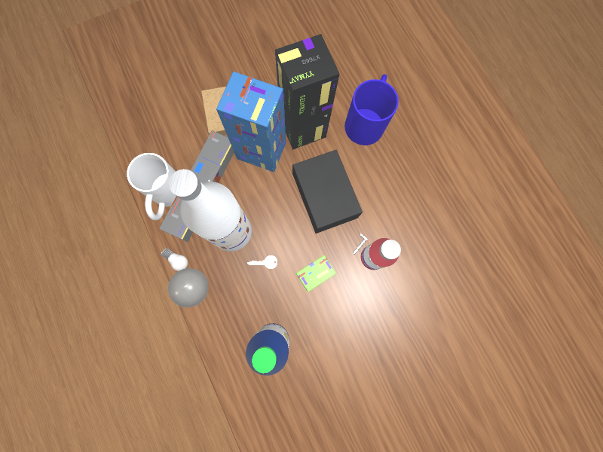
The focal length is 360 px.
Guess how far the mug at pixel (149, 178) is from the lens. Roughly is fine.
0.66 m.
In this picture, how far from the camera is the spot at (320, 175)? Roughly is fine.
0.64 m.
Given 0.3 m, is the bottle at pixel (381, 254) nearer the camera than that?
No.
